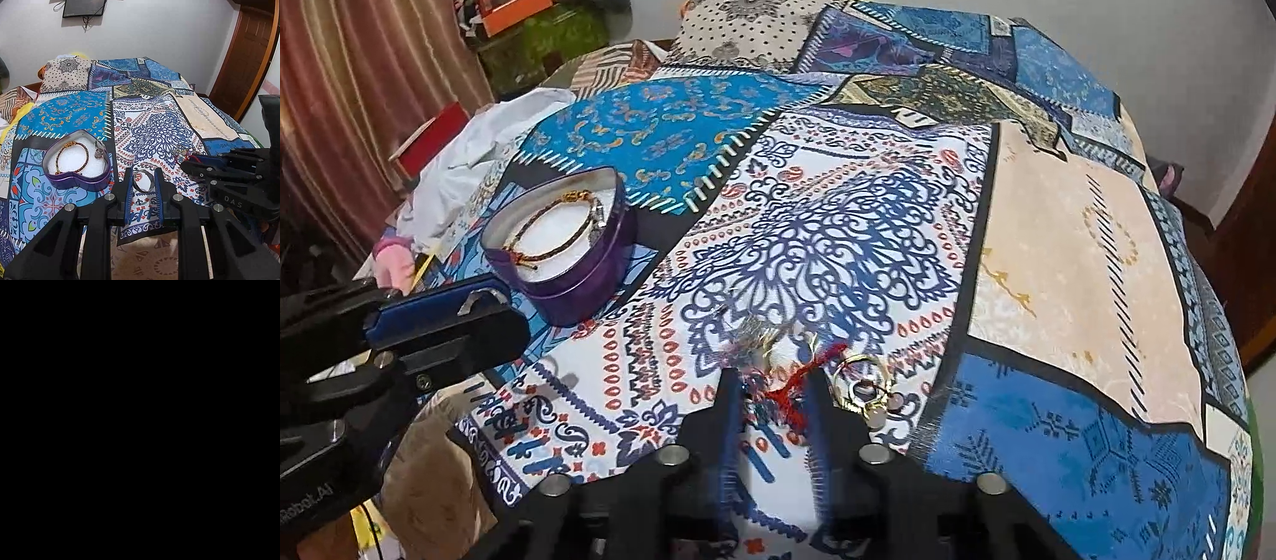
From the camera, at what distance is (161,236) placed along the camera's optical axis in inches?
4.10

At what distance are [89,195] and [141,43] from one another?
5.147 feet

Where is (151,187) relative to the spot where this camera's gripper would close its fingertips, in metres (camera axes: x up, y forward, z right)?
(-0.022, 0.018, 0.008)

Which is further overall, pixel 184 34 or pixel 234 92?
pixel 234 92

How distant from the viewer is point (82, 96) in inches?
14.45

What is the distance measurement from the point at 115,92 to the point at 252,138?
485mm

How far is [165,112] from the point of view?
0.27m

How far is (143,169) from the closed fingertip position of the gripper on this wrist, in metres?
0.04

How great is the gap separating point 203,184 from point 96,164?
15.1 cm

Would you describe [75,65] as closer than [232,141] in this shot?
No

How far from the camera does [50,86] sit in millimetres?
437

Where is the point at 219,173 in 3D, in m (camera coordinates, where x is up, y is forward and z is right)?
(-0.036, 0.121, 0.085)

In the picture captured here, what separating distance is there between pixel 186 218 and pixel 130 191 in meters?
0.05

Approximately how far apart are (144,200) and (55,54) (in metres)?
1.55

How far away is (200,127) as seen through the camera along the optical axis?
26.9cm

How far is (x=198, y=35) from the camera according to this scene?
123.7cm

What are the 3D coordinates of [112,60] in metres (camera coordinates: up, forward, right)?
(0.501, 0.718, -0.181)

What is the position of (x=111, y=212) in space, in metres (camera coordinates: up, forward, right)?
(-0.044, 0.071, -0.018)

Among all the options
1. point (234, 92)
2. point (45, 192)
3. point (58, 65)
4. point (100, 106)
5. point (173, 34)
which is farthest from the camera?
point (234, 92)

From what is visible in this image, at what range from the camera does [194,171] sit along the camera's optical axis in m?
0.16

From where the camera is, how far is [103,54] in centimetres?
119.1

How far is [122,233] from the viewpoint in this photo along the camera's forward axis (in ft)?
0.37

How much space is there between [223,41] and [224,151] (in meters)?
2.27

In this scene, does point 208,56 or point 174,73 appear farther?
point 208,56

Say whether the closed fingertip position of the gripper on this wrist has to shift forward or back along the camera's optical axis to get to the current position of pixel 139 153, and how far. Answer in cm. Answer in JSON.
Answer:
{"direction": "forward", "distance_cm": 7.0}

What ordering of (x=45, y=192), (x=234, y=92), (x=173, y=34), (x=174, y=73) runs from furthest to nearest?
(x=234, y=92) → (x=173, y=34) → (x=174, y=73) → (x=45, y=192)

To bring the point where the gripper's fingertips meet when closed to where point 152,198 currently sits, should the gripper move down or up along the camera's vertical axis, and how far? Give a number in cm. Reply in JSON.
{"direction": "down", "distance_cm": 3.1}
